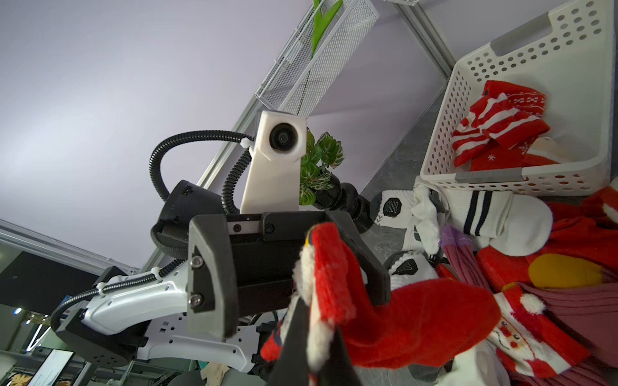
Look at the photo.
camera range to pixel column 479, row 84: 18.3 in
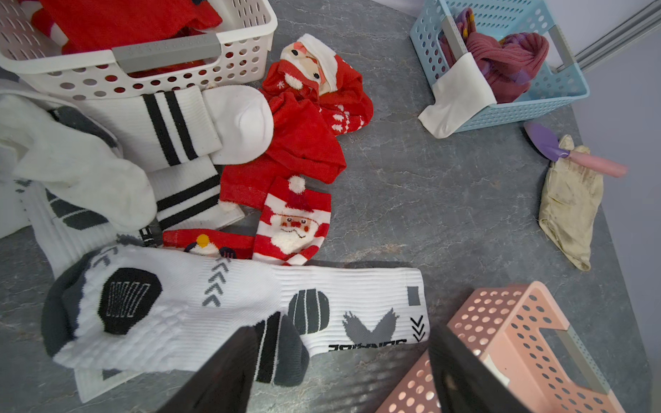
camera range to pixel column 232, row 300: 8.5 in
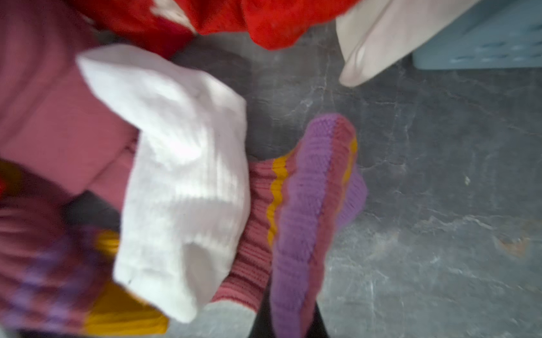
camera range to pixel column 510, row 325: 5.1 in
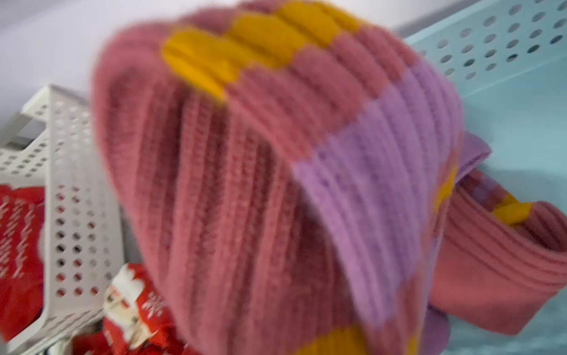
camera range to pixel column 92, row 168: 18.3 in
